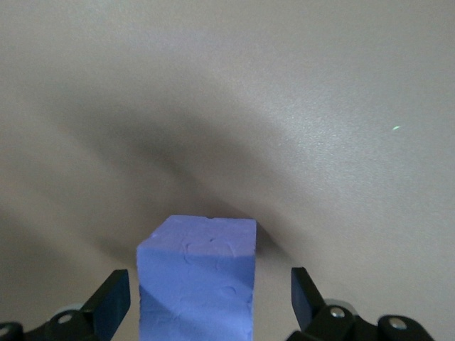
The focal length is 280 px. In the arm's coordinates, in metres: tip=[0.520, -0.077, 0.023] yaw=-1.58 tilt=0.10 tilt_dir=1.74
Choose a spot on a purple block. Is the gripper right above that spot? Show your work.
Purple block: pixel (198, 278)
Where the gripper would land: (211, 271)
Gap right in the image ≈ -0.001 m
Gap up in the image ≈ 0.014 m (measured parallel to the ground, though from here the point appears below the landing spot)
Image right, in the arm's axes = (cos(yaw), sin(yaw)) = (cos(-1.58), sin(-1.58)) = (-0.009, -1.000)
Image up, in the arm's axes = (-sin(yaw), cos(yaw)) = (1.000, -0.009)
Move = gap right × image right + gap up × image up = -0.001 × (-0.009, -1.000) + 0.014 × (1.000, -0.009) = (0.014, 0.001) m
New position = tip + move = (0.520, -0.077) + (0.014, 0.001) = (0.534, -0.076) m
Length of the move = √(0.014² + 0.001²) = 0.014 m
Lined up (within 0.02 m)? 0.014 < 0.02, so yes
